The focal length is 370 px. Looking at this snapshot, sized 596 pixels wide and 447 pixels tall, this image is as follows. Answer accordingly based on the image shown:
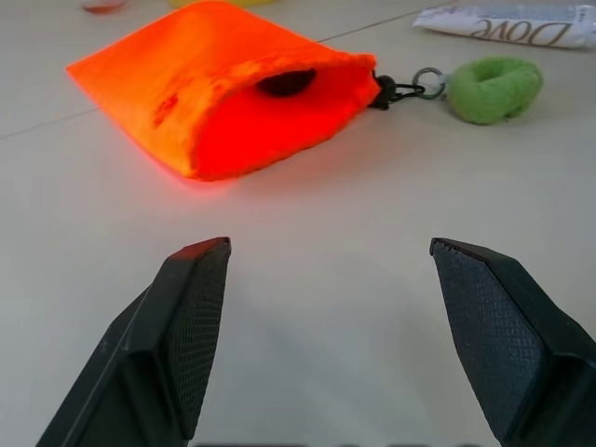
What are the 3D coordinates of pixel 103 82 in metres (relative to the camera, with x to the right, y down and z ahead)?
(-0.125, -0.091, 0.235)

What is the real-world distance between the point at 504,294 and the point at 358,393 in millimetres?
62

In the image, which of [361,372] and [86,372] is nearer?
[86,372]

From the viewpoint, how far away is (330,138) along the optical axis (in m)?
0.218

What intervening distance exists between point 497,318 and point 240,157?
0.478 feet

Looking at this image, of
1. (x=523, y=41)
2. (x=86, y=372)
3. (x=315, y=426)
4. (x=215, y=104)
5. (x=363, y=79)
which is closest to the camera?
(x=86, y=372)

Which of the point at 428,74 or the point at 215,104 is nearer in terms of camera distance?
the point at 215,104

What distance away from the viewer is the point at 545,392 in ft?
0.200

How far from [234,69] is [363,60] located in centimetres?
7.4

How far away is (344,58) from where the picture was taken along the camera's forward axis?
0.193 meters

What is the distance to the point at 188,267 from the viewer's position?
0.246 ft

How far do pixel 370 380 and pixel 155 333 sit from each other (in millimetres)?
77

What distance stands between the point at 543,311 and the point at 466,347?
2.4 centimetres

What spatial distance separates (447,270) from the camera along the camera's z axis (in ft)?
0.310

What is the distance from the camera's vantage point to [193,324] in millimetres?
72

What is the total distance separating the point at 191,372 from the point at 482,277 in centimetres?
6.2

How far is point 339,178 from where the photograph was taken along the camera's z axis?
196 mm

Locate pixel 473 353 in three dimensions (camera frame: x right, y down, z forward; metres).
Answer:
(0.038, 0.028, 0.080)

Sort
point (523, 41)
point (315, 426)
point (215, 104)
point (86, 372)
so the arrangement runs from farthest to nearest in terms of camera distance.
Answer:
point (523, 41) > point (215, 104) > point (315, 426) > point (86, 372)

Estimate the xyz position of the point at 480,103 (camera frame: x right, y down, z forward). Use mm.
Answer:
(108, -72, 217)

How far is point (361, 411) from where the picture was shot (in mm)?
109

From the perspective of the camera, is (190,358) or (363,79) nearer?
(190,358)

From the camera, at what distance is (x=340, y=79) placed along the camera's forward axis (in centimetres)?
21.8
